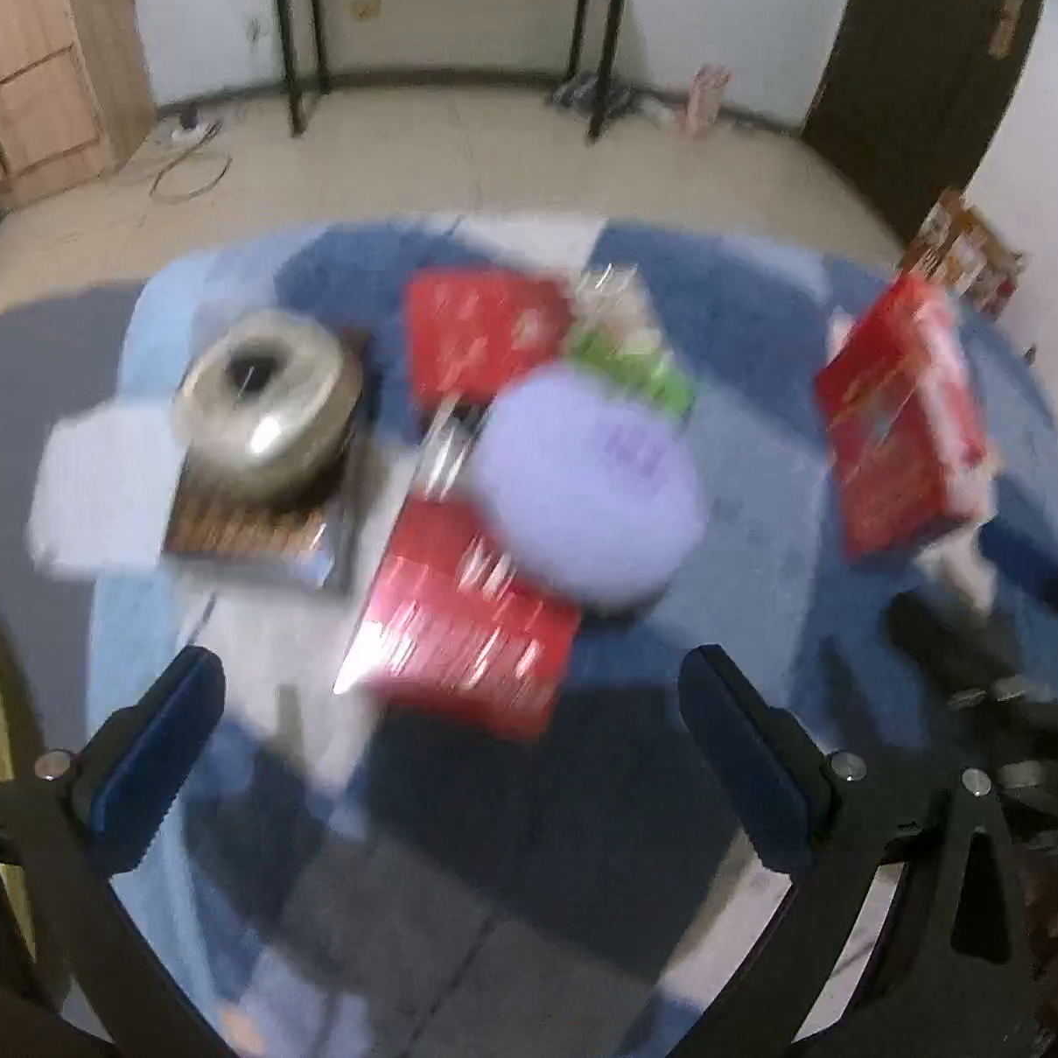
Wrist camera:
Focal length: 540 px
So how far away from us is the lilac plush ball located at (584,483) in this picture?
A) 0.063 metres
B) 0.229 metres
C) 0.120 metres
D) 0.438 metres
C
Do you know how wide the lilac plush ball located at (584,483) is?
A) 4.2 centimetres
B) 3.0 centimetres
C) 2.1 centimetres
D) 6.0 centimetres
D
